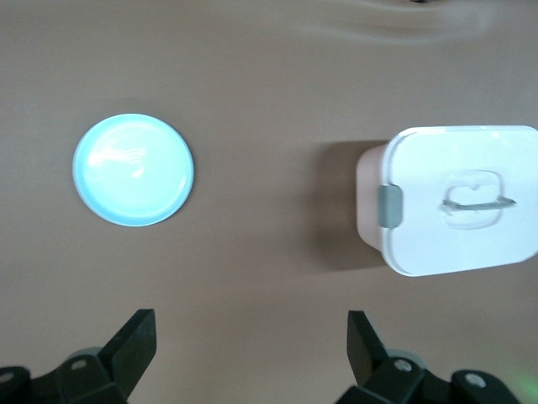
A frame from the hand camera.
In reality, the blue plate is 19.0cm wide.
